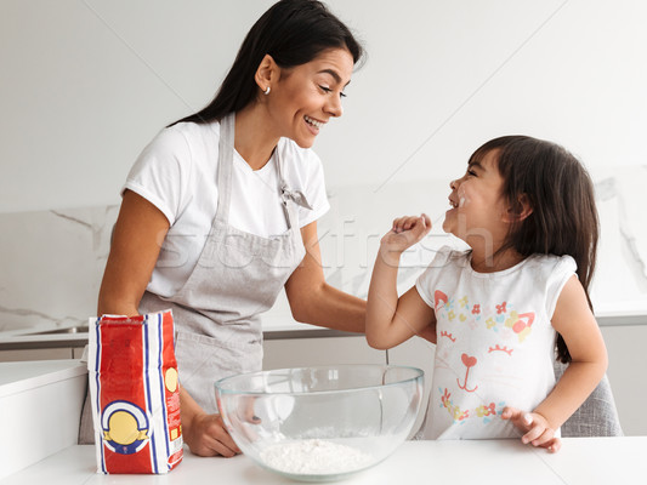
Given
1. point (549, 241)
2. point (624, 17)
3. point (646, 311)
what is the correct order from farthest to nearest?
point (624, 17)
point (646, 311)
point (549, 241)

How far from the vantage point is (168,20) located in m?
2.38

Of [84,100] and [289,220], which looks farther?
[84,100]

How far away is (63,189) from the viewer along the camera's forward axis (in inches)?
95.6

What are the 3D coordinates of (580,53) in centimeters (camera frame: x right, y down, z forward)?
(85, -62, 222)

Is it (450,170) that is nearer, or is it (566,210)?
(566,210)

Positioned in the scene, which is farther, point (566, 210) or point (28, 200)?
point (28, 200)

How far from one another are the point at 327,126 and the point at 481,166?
3.85ft

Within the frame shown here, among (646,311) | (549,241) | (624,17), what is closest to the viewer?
(549,241)

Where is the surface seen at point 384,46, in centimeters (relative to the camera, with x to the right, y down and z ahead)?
(21, -67, 229)

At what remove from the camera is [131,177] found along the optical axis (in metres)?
1.14

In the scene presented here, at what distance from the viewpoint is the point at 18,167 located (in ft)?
8.05

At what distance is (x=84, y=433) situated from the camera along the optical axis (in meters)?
0.97

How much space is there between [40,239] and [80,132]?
16.3 inches

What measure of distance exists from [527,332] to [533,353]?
0.11ft

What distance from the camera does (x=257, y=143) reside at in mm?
1306

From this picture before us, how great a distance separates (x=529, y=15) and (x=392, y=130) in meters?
0.59

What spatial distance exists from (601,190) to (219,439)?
1.79 m

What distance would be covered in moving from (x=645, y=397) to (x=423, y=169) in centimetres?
97

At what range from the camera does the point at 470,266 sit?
1200mm

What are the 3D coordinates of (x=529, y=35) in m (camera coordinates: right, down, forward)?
(0.69, -0.69, 2.23)

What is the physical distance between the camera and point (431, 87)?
2.27 m

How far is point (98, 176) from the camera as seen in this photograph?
2409 millimetres
